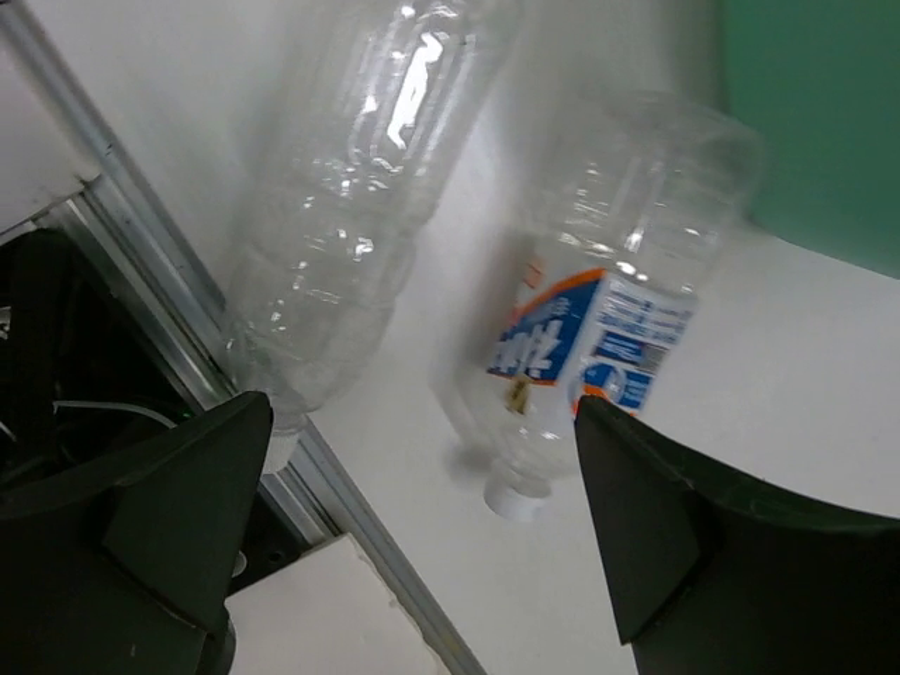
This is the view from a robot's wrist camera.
Starting at the unlabelled bottle at pixel (359, 211) in the picture, which horizontal direction leads toward the metal rail at pixel (169, 301), right or left?
Answer:
left
From the camera's view, would pushing the unlabelled bottle at pixel (359, 211) on its right side make it slide toward the metal rail at pixel (169, 301)?
Answer:
yes
